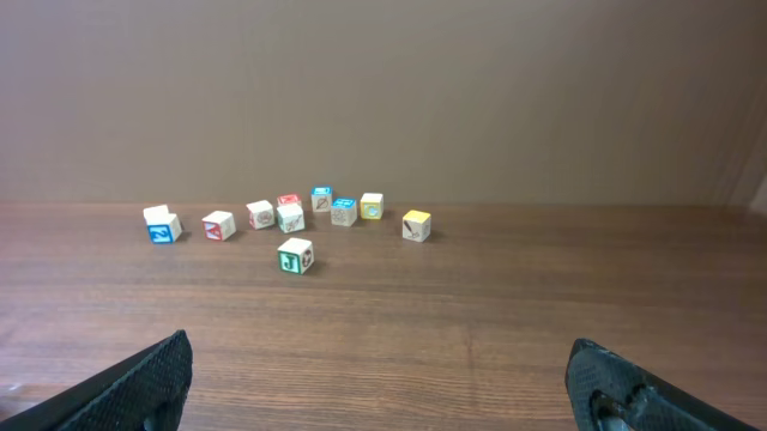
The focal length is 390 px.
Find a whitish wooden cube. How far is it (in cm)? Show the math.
Location: (296, 250)
Edges: (278, 256), (313, 256)
Size in pixels = 313 − 278 = 35 px
Physical size ≈ 4.1 cm
Distance = focal length × physical size ÷ size in pixels = 390 × 4.1 ÷ 35 = 45.7 cm
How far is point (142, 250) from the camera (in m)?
0.514
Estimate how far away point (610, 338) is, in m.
0.357
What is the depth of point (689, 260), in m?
0.474
